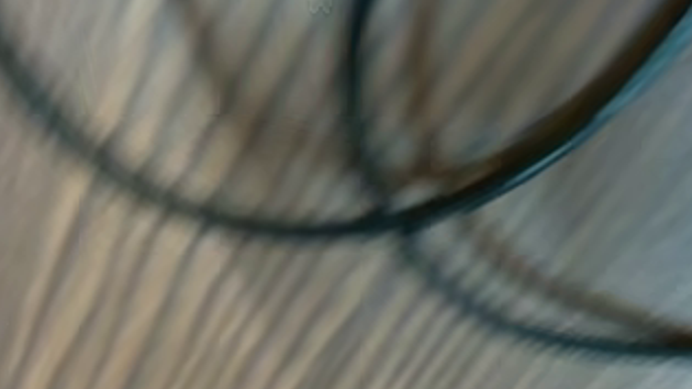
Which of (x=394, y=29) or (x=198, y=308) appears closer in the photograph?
(x=394, y=29)

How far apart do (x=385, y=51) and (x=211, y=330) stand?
0.08 meters

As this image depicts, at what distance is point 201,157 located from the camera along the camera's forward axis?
155mm

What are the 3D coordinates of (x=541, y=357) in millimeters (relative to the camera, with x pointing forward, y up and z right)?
(160, -37, 44)

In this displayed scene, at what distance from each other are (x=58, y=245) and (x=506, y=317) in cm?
10.7

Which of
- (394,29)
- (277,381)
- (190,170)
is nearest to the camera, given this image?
(394,29)

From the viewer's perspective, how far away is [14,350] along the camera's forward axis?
0.624ft

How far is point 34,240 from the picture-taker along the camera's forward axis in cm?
17.3

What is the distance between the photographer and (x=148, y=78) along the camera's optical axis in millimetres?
149

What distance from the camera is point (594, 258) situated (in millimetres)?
147

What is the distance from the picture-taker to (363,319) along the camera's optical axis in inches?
6.47

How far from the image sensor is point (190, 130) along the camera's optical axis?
0.15 m

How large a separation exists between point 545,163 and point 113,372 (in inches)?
4.84

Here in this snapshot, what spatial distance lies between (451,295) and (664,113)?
0.189 feet

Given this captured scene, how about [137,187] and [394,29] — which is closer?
[394,29]

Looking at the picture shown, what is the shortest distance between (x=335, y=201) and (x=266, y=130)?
0.02 metres

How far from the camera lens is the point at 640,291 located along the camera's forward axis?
148 millimetres

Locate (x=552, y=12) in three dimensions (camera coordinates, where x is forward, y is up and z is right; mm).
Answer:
(129, 33, 37)

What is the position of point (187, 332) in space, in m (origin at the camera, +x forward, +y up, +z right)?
(0.176, -0.034, -0.039)

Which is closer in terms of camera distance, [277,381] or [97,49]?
[97,49]

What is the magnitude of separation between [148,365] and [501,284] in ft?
0.31

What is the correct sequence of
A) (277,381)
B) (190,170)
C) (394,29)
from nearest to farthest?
1. (394,29)
2. (190,170)
3. (277,381)

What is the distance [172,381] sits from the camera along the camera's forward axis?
0.603 ft
